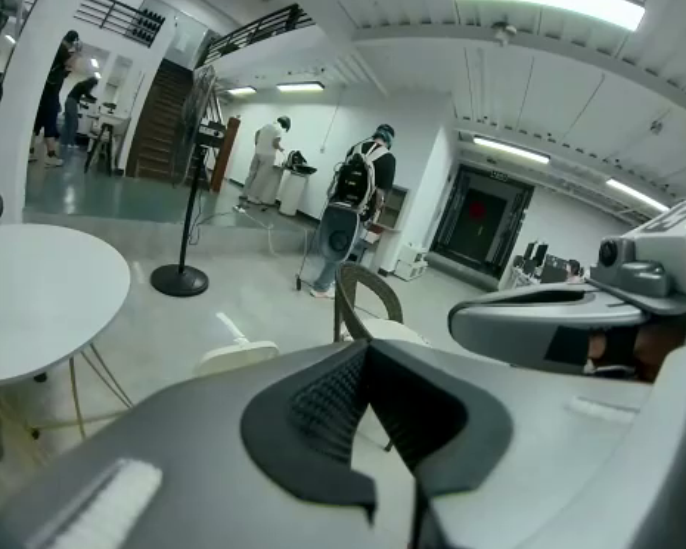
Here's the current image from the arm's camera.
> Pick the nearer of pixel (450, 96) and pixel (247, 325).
Pixel (247, 325).
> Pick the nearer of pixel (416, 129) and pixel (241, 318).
Pixel (241, 318).
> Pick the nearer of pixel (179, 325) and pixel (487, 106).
Pixel (179, 325).
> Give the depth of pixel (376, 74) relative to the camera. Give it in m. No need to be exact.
2.2 metres.
